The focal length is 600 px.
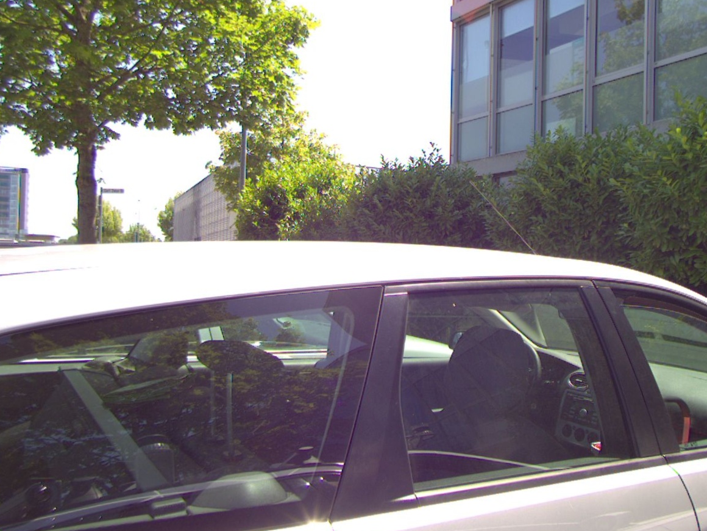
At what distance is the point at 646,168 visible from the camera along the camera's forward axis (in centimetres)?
570

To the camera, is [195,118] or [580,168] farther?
[195,118]

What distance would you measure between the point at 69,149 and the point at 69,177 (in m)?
0.41

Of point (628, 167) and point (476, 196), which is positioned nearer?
point (628, 167)

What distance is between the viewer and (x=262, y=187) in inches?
524

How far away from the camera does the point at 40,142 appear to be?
9231 millimetres

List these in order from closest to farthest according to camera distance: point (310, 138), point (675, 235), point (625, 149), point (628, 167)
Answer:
point (675, 235)
point (628, 167)
point (625, 149)
point (310, 138)

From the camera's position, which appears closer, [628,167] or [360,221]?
[628,167]

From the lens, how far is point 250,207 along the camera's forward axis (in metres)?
12.9

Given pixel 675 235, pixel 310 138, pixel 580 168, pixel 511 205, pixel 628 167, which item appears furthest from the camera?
pixel 310 138

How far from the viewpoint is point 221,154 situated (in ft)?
67.6

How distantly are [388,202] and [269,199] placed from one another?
4.55 meters

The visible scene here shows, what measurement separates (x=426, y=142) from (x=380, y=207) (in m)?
2.05

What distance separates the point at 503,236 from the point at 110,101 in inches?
223

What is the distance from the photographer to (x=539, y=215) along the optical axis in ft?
24.3

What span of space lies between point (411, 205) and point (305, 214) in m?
3.31

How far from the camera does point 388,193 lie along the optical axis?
9131mm

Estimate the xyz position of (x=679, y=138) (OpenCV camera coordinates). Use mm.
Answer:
(2953, -1109, 5356)

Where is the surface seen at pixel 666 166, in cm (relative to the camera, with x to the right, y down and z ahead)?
(283, -86, 537)

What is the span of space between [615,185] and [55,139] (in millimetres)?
7794

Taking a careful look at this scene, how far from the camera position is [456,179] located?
9.82 metres

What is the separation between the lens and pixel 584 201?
6.96m

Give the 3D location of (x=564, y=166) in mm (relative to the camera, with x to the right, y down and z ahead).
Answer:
(2616, -1172, 7354)
